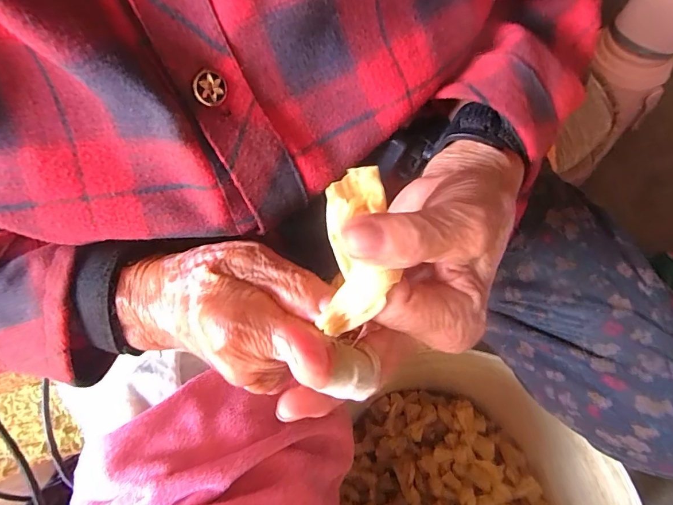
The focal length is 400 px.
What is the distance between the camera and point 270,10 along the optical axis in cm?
17.1

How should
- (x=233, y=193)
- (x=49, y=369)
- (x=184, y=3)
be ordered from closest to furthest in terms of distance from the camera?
(x=184, y=3) → (x=233, y=193) → (x=49, y=369)

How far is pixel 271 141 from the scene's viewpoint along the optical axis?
198 millimetres

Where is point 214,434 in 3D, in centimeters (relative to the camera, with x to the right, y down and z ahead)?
(-7.6, 11.5, 25.9)

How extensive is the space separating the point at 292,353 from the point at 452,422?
486 mm

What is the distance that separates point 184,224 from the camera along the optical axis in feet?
0.673

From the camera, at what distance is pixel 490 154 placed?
211mm

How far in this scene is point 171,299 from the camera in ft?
0.629

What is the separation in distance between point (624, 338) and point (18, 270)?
0.374 m

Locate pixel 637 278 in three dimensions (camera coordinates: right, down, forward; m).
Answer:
(0.224, 0.019, 0.289)

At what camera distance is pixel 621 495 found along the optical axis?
0.339 metres

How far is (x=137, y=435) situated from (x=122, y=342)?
66 mm

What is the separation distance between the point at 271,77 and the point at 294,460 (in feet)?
0.749

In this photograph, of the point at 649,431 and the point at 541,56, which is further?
the point at 649,431

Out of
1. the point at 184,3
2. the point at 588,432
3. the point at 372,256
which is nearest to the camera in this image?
the point at 372,256

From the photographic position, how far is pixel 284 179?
0.206 meters

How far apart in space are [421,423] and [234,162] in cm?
49.1

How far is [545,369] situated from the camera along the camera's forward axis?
0.312 metres

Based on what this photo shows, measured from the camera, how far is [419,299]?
158 mm

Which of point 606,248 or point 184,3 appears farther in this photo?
point 606,248

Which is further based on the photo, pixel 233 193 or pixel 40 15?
pixel 233 193

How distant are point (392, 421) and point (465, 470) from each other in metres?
0.111

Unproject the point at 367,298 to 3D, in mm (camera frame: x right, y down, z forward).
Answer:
(12, 18, 156)
